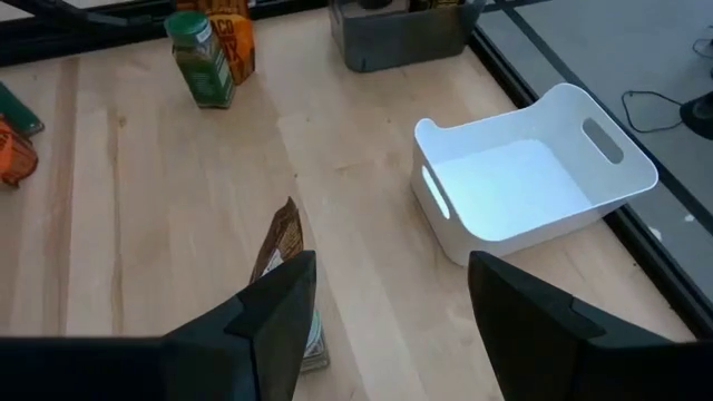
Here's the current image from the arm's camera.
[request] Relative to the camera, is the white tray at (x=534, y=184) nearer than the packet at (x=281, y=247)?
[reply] No.
